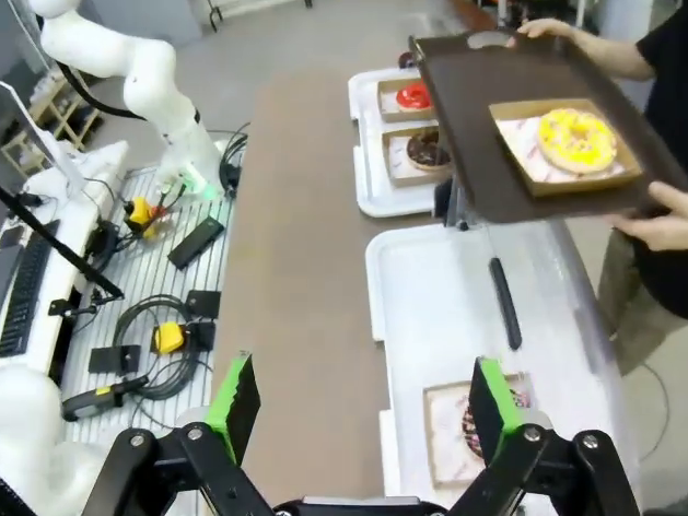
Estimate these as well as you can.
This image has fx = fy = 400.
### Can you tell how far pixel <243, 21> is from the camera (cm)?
The distance between the lens and pixel <243, 21> is 349.7 cm.

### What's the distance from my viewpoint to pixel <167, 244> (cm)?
Pixel <167, 244> sits 93.8 cm from the camera.

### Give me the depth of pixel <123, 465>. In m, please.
The z-distance from the camera to pixel <123, 465> is 0.076 m.

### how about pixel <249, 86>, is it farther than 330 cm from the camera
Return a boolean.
false

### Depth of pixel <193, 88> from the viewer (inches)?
Seen from the camera, pixel <193, 88> lies at a depth of 111.4 in.

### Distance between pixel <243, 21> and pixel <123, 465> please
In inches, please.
The 3D distance between pixel <243, 21> and pixel <123, 465> comes to 171.2 in.

